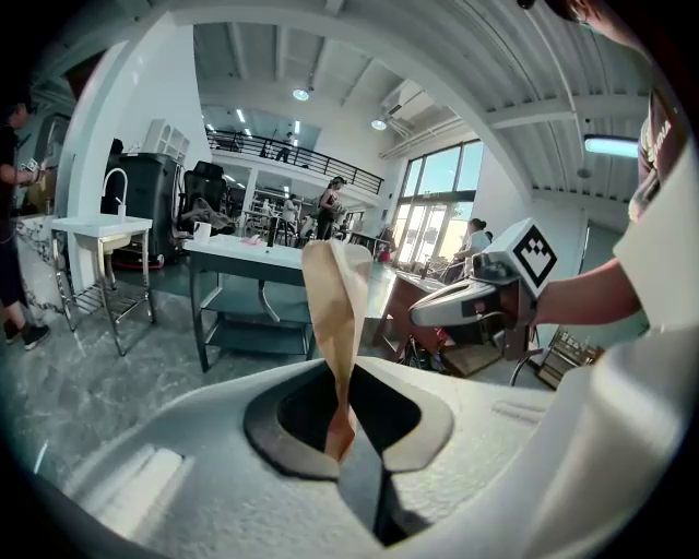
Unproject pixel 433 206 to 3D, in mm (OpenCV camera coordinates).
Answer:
(2649, -2234, 4616)

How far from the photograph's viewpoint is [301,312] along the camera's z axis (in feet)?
3.387

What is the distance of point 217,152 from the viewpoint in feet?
13.828

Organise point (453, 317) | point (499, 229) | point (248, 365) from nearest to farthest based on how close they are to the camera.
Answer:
point (453, 317) → point (248, 365) → point (499, 229)

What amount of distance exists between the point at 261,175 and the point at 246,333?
6767 millimetres

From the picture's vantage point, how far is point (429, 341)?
41.49 inches

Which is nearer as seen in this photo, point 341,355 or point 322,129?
point 341,355

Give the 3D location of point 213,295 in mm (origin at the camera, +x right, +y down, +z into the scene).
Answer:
(-823, 107, 840)

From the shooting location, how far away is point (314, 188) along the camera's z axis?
245.70 inches

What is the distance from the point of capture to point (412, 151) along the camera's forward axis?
17.450ft

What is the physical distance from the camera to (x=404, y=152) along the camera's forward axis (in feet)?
18.151

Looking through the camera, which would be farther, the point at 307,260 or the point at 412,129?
the point at 412,129

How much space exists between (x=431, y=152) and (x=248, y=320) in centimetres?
705.9

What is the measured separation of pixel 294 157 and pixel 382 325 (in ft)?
23.097

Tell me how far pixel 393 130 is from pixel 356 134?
1.793 metres

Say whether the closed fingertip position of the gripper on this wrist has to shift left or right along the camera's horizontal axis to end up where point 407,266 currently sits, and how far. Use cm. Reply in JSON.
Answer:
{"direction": "right", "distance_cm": 184.8}

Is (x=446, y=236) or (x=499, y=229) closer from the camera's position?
(x=499, y=229)

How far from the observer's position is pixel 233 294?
952 mm

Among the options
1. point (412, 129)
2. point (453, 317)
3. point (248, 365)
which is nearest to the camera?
point (453, 317)

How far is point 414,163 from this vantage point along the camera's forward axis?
552.3 cm

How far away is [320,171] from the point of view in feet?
19.511

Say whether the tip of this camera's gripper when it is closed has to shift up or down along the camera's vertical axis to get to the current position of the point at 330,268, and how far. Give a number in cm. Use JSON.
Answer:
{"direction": "up", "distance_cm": 5.9}

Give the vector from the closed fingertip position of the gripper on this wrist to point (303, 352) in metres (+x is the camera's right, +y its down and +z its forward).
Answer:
(-0.313, 0.445, 0.920)

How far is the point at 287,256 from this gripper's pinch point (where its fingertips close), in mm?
831

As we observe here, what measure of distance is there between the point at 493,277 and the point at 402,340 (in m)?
1.291

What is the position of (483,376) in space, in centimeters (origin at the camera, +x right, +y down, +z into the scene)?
(155.8, 114.0, 142.6)

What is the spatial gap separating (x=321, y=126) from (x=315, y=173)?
1.991 meters
